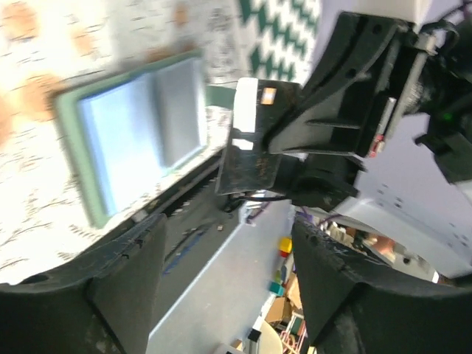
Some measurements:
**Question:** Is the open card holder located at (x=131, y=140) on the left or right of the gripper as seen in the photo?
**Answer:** left

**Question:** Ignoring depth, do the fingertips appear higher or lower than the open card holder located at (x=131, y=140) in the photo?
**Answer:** lower

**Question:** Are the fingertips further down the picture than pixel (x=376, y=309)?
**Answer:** no

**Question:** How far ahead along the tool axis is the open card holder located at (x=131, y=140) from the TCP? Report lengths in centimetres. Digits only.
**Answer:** 10.0

